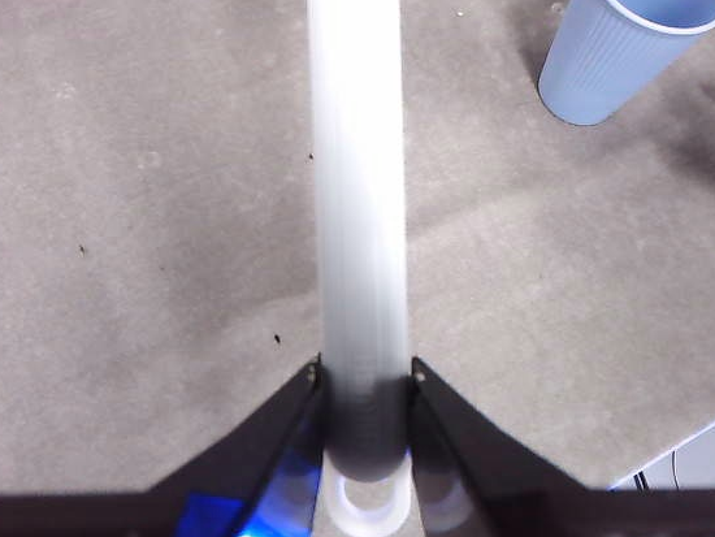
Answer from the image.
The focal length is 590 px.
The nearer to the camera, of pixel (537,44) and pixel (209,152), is pixel (209,152).
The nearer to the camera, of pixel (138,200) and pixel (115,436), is pixel (115,436).
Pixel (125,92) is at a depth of 0.39 m.
